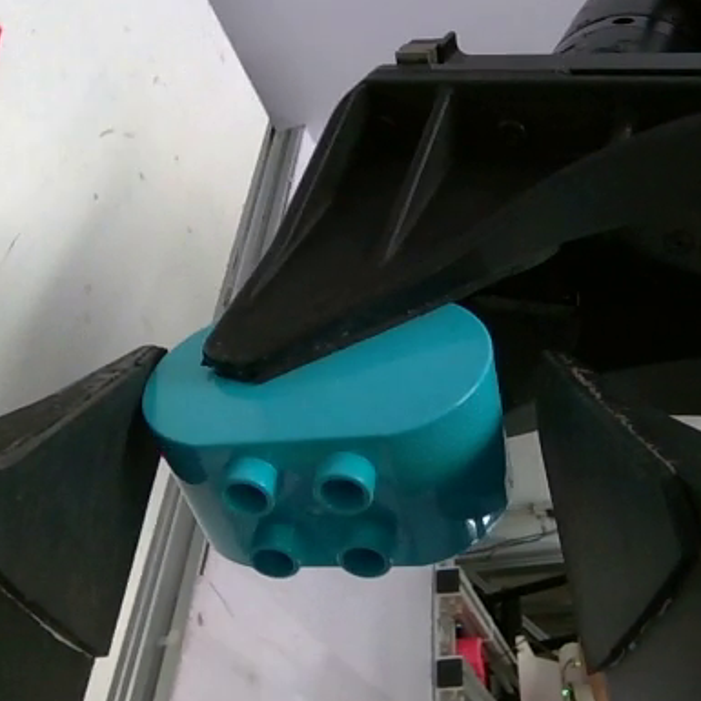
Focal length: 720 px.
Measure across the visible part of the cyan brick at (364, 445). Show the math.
Actual size ≈ 5.6 cm
Edge pixels: (170, 465), (503, 432)
Size in pixels = √((503 − 170)² + (465 − 432)²) = 335 px
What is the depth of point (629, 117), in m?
0.143
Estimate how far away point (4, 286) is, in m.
0.321
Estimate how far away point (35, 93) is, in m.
0.367
